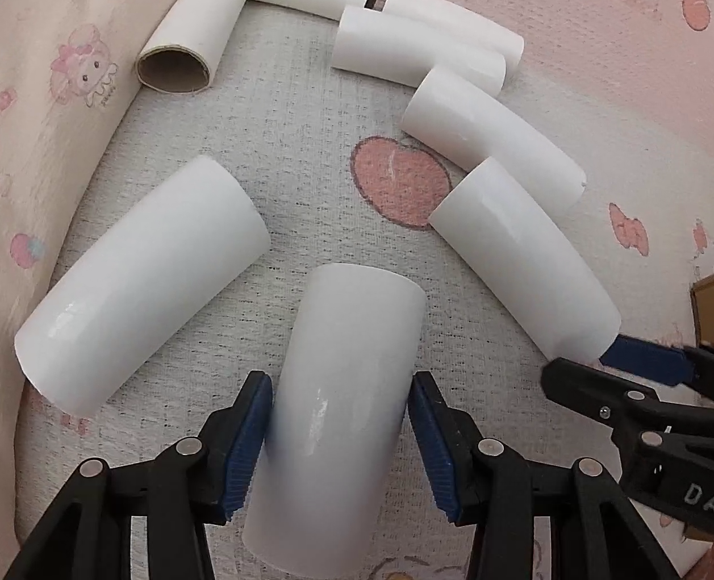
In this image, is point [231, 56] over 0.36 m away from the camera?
No.
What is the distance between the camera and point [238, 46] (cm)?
18.4 cm.
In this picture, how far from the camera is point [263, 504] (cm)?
9.5 cm.
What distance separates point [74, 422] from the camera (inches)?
4.4 in.
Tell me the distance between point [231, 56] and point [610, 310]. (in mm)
265 mm.
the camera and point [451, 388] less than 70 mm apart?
No.
